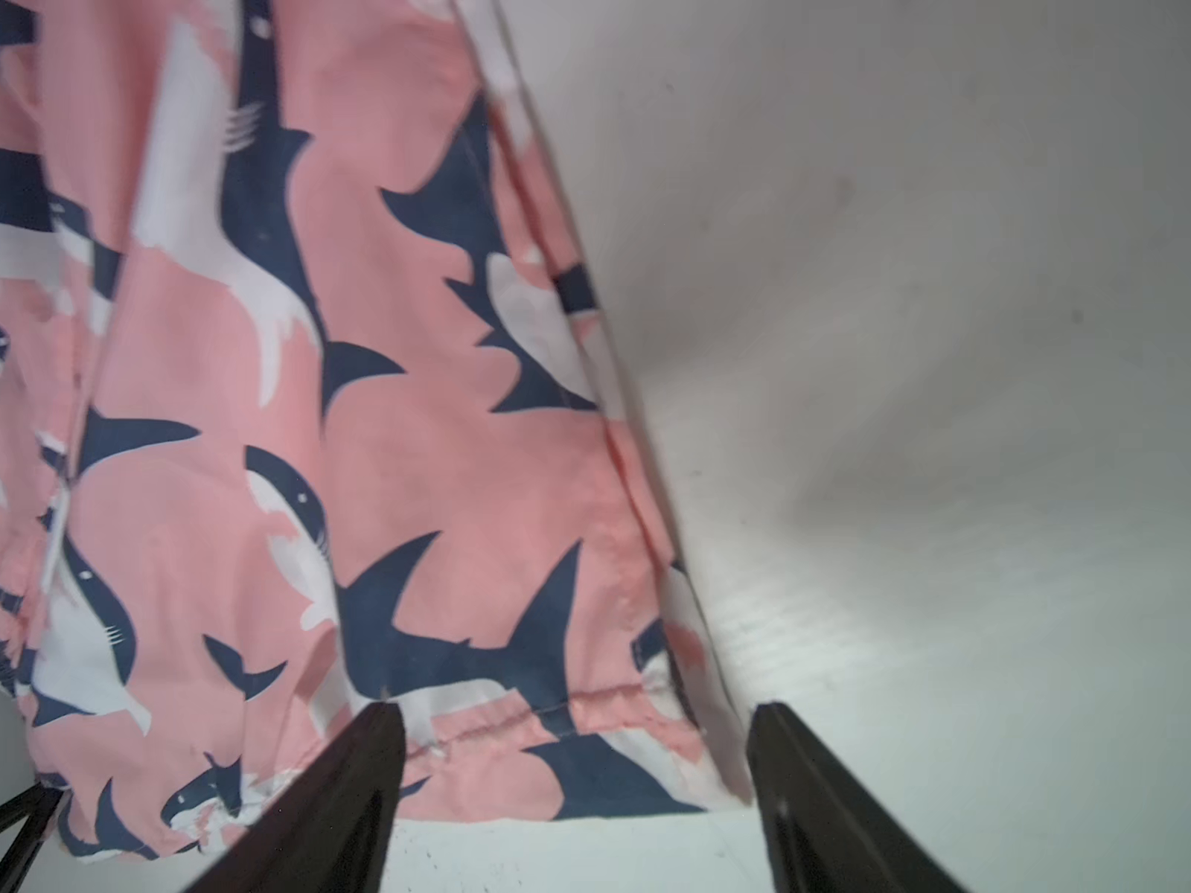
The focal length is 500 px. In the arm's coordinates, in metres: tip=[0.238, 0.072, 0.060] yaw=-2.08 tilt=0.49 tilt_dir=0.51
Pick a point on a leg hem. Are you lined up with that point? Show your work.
Leg hem: pixel (553, 713)
Going straight down, the gripper lands at: (650, 596)
Offset right in the image ≈ -0.029 m
Offset up in the image ≈ -0.042 m
Image right, in the arm's axes = (cos(yaw), sin(yaw)) = (cos(-2.08), sin(-2.08)) = (-0.487, -0.873)
Image up, in the arm's axes = (-sin(yaw), cos(yaw)) = (0.873, -0.487)
Move = offset right × image right + offset up × image up = -0.029 × (-0.487, -0.873) + (-0.042) × (0.873, -0.487) = (-0.023, 0.046) m
Target = tip + move = (0.238, 0.072) + (-0.023, 0.046) = (0.215, 0.118) m
Distance to move = √((-0.023)² + 0.046²) = 0.051 m
Lined up (within 0.02 m)? 0.051 ≥ 0.02, so no
